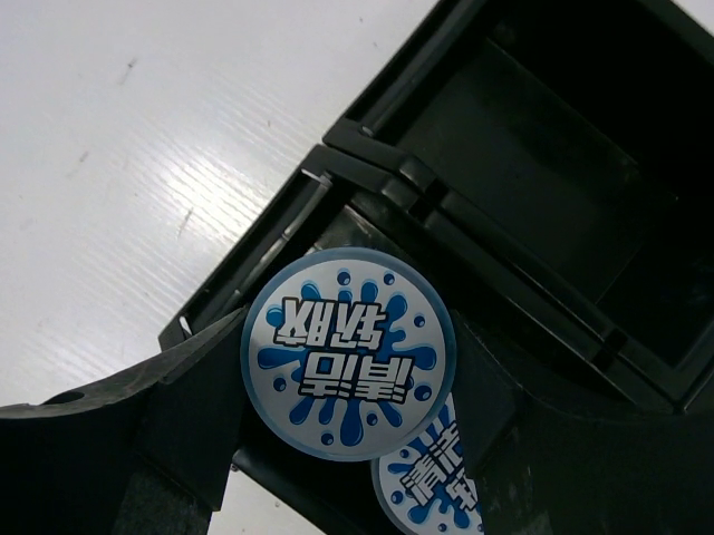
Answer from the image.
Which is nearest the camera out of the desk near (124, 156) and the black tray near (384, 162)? the black tray
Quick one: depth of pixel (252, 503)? 23.4 cm
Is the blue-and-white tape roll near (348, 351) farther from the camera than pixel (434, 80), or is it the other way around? pixel (434, 80)
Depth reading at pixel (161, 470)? 8.0 cm
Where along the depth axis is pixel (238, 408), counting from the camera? 12.5 cm
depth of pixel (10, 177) 22.9 cm
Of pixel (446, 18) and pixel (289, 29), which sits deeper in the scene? pixel (289, 29)
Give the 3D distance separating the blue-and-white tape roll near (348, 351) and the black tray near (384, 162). 7.8 cm
